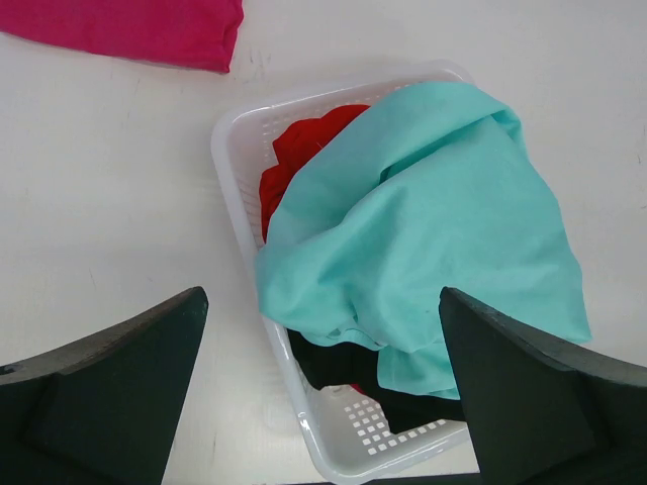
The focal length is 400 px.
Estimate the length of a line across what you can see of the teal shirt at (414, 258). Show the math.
True span ≈ 24.3 cm
Endpoints: (261, 312), (559, 209)
Span in the image = √((559 - 261)² + (312 - 209)²) = 315 px
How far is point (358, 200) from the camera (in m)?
0.286
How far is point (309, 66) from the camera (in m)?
0.462
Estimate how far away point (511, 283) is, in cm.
29.2
